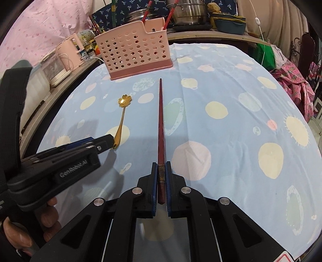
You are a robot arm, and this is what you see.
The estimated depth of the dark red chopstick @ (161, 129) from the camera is 15.8 centimeters.
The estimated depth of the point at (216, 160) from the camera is 12.9 centimeters.
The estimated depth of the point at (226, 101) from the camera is 17.7 centimeters.
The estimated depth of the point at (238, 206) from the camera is 9.2 centimeters.
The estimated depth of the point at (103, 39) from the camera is 22.4 centimeters.
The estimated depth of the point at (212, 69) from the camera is 24.7 centimeters.
